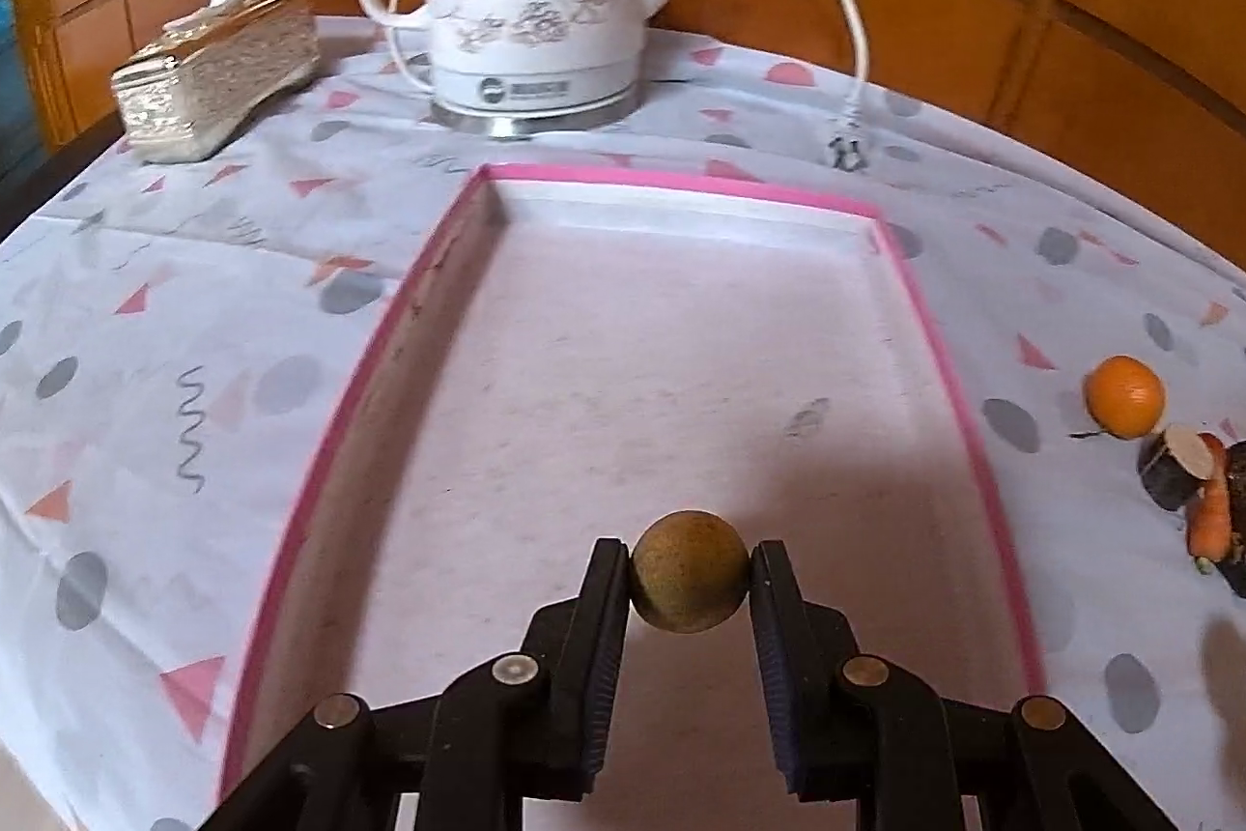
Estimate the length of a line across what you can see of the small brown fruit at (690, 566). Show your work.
Actual size: about 2.4 cm
Edges: (690, 510), (690, 633)
Size in the image = 633 - 510 = 123 px
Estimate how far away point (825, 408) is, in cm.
20.8
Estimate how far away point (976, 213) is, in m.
0.33
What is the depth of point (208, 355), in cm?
19.2
